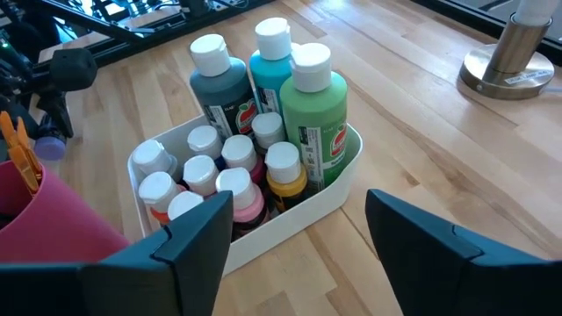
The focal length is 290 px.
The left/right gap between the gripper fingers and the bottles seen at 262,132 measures 1.0 in to the left.
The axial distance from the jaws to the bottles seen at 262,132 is 5.4 in.
